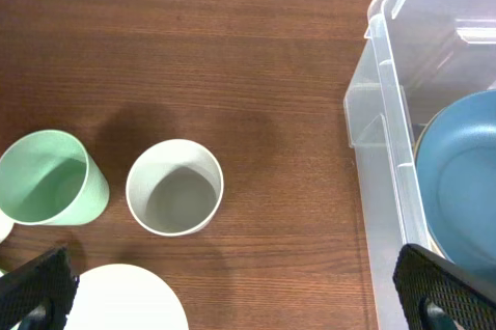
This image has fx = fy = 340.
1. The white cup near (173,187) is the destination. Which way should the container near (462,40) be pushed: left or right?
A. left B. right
A
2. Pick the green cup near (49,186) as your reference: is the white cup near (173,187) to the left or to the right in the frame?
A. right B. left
A
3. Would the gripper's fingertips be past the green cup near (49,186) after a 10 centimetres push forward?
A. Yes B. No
B
